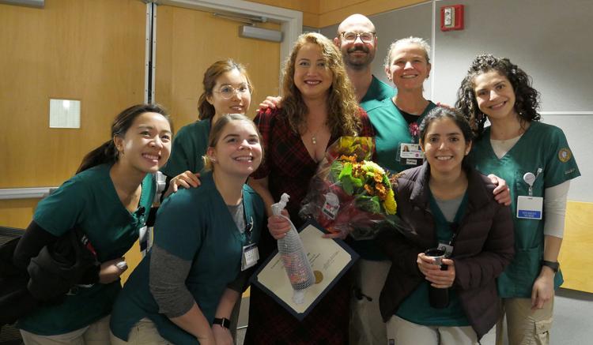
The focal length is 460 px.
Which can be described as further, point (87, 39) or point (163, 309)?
point (87, 39)

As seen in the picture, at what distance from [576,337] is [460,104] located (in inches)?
62.6

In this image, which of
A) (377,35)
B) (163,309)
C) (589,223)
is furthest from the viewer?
(377,35)

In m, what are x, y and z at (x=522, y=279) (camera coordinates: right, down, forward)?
(0.95, 0.45, 1.95)

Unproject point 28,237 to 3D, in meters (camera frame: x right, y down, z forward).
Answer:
(-0.94, 0.23, 1.62)

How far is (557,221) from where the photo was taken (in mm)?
1957

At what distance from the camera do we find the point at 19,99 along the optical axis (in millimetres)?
3195

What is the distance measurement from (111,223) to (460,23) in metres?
2.61

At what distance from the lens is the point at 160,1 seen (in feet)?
12.0

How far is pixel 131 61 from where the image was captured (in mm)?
3594

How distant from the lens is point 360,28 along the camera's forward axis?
2697mm

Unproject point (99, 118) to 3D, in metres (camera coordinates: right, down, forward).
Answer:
(-1.50, -0.41, 3.51)

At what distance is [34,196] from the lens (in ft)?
10.7

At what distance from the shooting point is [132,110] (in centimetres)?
183

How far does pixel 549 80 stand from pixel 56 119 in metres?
3.30

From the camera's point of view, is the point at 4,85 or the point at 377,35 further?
the point at 377,35

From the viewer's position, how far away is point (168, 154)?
1865 mm

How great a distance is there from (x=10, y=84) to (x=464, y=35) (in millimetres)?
3128

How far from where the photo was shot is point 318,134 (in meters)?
2.05

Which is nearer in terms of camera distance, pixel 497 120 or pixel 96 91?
pixel 497 120

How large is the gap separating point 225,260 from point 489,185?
1.08m

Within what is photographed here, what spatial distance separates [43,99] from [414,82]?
8.52ft

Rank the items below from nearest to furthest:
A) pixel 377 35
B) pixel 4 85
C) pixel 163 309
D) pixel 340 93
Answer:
1. pixel 163 309
2. pixel 340 93
3. pixel 4 85
4. pixel 377 35
